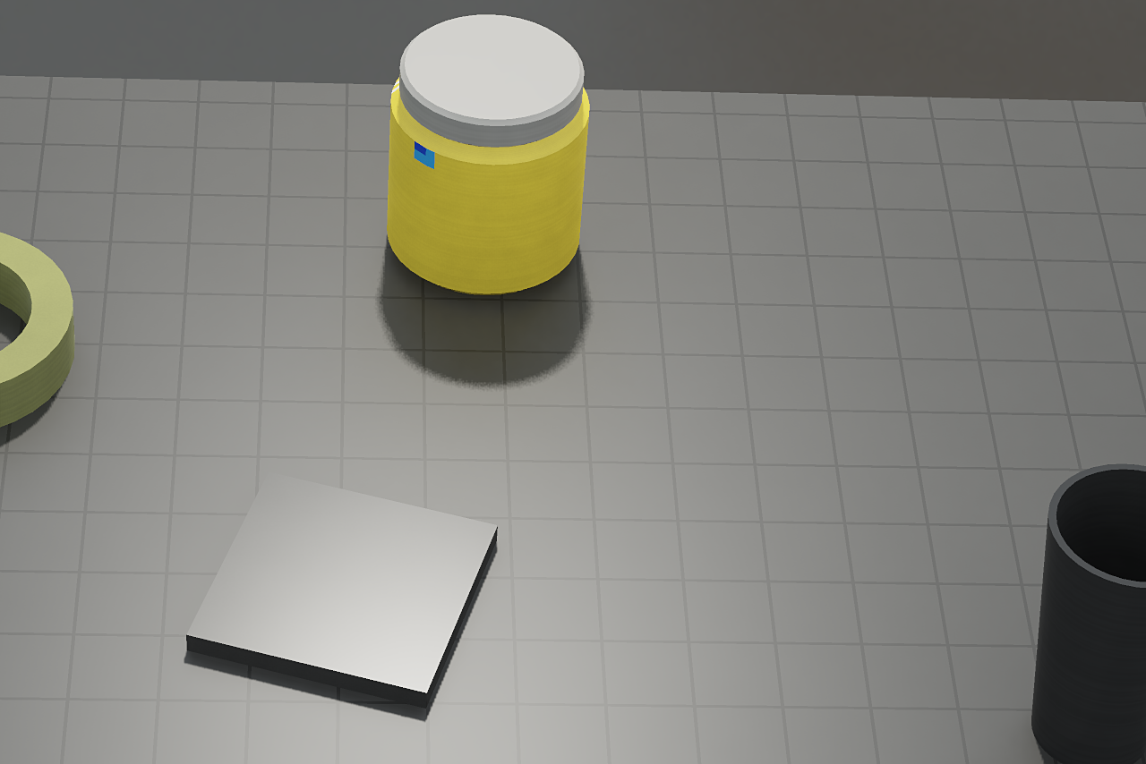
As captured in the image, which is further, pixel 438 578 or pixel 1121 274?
pixel 1121 274

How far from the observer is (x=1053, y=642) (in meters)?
1.309

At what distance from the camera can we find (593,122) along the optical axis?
163.3cm

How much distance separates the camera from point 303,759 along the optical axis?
1324 millimetres

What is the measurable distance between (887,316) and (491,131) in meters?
0.202

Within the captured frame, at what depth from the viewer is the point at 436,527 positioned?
4.628 feet

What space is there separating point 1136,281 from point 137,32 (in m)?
1.631

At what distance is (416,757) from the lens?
1329 mm

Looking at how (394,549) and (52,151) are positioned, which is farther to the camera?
(52,151)

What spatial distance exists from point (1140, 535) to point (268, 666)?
0.340 metres

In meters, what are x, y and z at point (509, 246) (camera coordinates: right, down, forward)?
(-0.027, -0.059, 1.510)

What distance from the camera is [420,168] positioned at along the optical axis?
58.82 inches

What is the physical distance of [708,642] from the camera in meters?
1.383

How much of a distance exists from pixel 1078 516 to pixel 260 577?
323 mm

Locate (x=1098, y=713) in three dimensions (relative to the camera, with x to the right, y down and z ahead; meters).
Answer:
(0.199, 0.125, 1.317)

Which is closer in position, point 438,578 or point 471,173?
point 438,578

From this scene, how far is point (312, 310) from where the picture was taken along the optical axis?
152.0cm

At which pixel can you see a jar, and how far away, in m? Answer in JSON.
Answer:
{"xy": [487, 155], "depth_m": 1.478}
